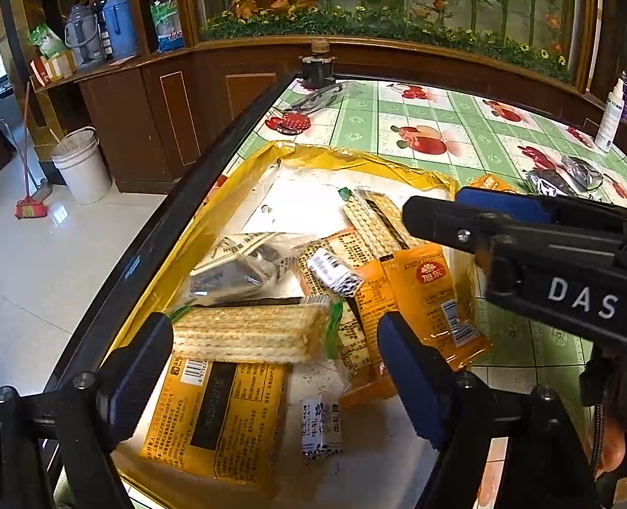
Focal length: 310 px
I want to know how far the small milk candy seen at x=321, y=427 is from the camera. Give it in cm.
Approx. 13.6 centimeters.
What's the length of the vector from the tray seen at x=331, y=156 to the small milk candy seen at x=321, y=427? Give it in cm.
Approx. 22.7 centimeters.
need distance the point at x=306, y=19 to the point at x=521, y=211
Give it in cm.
Approx. 124.2 centimeters.
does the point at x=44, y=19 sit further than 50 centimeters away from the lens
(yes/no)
Yes.
